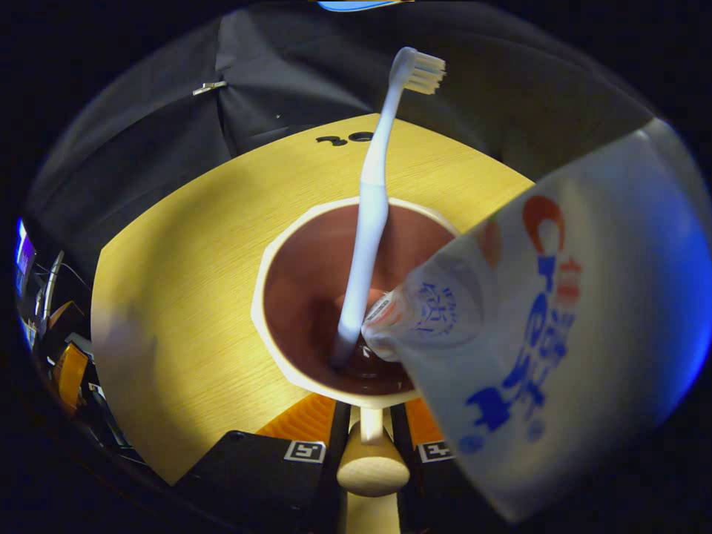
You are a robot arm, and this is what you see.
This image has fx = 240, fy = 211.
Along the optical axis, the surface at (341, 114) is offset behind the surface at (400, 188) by 8.3 in.
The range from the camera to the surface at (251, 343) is 7.3 in.
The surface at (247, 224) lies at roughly 10.9 in from the camera.
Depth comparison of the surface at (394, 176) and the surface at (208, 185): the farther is the surface at (208, 185).
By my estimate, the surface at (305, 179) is 12.5 in from the camera.
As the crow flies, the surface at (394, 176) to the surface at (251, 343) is 11.0 in.
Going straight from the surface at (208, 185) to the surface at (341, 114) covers 14.8 in.
